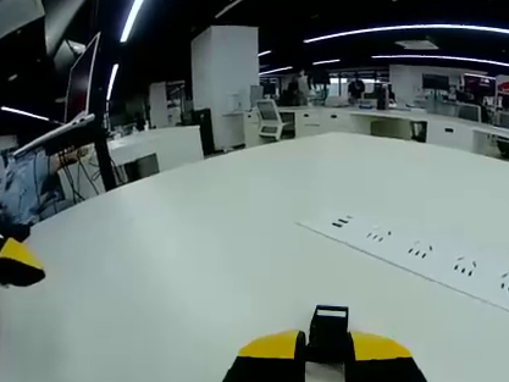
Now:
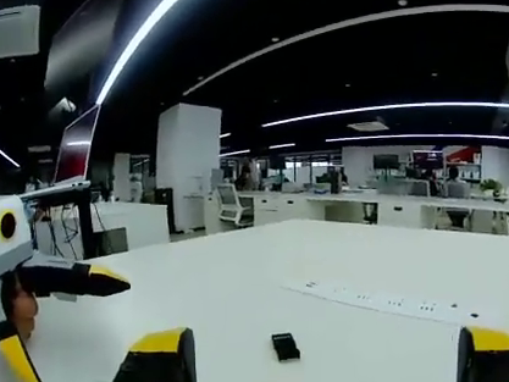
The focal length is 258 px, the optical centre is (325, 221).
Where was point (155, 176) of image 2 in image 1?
[192, 99]
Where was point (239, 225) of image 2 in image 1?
[279, 140]
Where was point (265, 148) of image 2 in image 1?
[308, 64]
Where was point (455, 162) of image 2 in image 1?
[507, 93]
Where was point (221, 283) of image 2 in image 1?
[221, 219]
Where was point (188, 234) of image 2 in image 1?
[224, 153]
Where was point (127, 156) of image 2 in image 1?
[163, 85]
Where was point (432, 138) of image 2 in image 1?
[485, 64]
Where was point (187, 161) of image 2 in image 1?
[224, 81]
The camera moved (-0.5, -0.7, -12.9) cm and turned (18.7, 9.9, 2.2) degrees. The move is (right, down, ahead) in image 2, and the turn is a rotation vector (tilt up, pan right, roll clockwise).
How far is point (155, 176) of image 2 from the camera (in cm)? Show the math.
Same point in image 1: (192, 99)
Lens distortion: too large to triangulate
Estimated depth ≈ 459.5 cm
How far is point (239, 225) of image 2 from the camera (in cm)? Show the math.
Same point in image 1: (279, 140)
Lens distortion: small
With the camera's turn undone = (279, 140) rotated by (-18.7, -9.9, -2.2) degrees = (232, 228)
Parallax in x = 232 − 239 = -7 px, too small to triangulate
Estimated depth ≈ 337.3 cm
